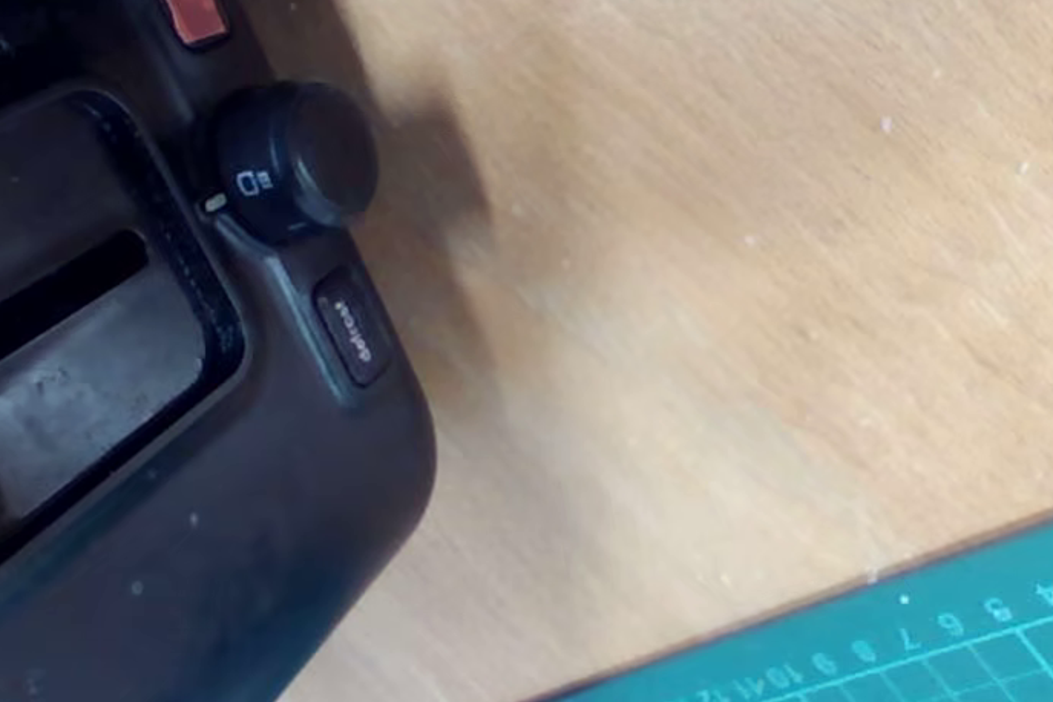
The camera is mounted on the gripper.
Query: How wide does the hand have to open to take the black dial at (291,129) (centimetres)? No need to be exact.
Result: Approximately 4 cm.
